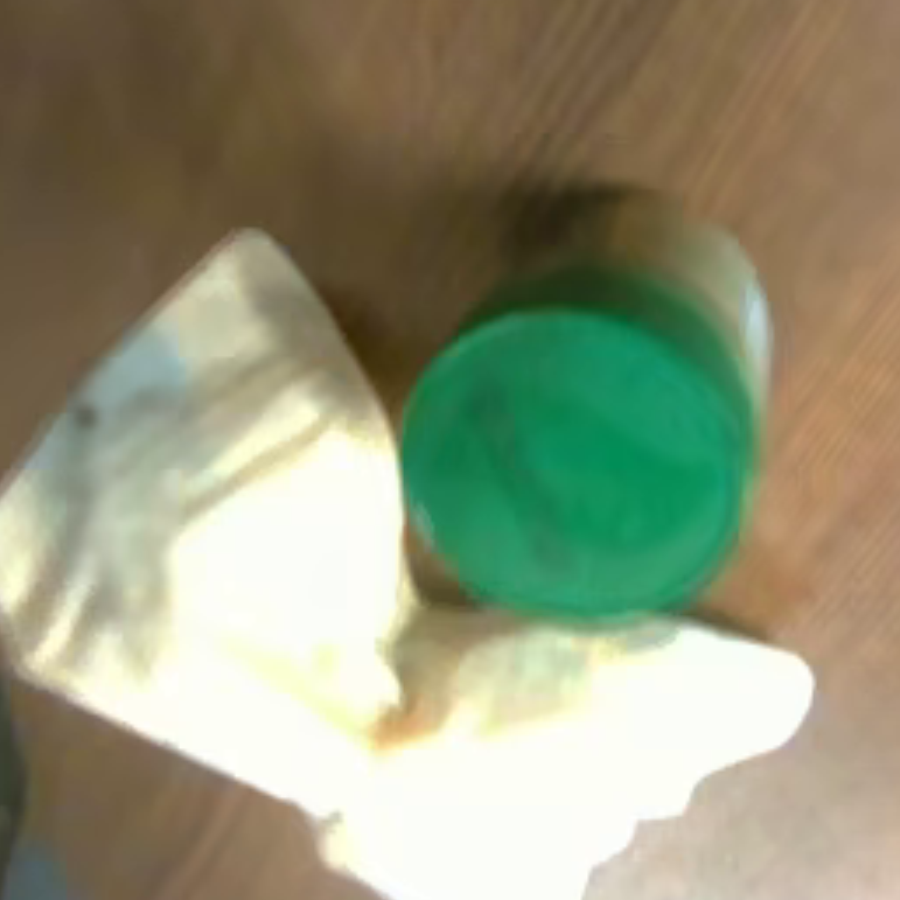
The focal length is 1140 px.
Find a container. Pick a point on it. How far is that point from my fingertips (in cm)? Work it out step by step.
Where the fingertips would meet: at (614, 728), depth: about 9.5 cm
Container: at (583, 414), depth: about 20.4 cm
Ahead = object depth - fingertip depth = 20.4 - 9.5 = 10.9 cm
Right of the fingertips: about -0.6 cm
Down from the fingertips: about -1.6 cm
Straight-line distance = sqrt(ahead^2 + right^2 + down^2) = sqrt(10.9^2 + (-0.6)^2 + (-1.6)^2) = 11.0 cm
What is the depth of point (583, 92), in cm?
26.8
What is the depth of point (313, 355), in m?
0.294
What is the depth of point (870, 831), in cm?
32.9
